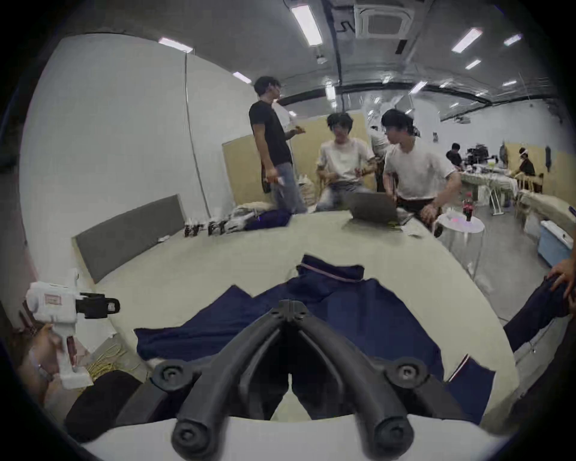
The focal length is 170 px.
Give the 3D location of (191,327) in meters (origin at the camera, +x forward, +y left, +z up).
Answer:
(0.361, 0.256, -0.258)

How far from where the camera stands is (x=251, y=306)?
1.370 feet

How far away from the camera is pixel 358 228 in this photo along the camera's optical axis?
2.644 ft

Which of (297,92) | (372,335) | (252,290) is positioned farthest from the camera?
(297,92)

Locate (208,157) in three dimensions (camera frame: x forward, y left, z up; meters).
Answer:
(2.057, 1.090, 1.015)

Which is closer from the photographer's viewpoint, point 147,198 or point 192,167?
point 147,198

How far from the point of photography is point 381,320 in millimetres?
296

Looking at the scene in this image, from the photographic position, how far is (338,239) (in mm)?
729

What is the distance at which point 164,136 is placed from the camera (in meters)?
1.362

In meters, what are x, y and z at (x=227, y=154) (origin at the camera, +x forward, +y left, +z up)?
(2.260, 0.895, 1.120)

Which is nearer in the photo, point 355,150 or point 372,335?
point 372,335

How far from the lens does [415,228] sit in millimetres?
672

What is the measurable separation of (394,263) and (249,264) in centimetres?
53.2

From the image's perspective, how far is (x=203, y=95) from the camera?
180.7cm

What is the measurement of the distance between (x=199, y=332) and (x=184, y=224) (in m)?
1.600

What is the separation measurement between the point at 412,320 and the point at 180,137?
241.2 cm

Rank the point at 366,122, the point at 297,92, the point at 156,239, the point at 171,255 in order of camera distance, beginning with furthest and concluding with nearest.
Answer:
the point at 297,92
the point at 366,122
the point at 156,239
the point at 171,255

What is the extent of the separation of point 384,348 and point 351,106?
25.716 feet

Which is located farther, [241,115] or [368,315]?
[241,115]

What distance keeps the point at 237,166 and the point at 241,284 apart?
214.8 cm

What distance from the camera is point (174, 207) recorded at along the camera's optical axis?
59.79 inches

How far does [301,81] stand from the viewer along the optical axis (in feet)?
16.444

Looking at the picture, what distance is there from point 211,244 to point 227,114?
2.545 meters
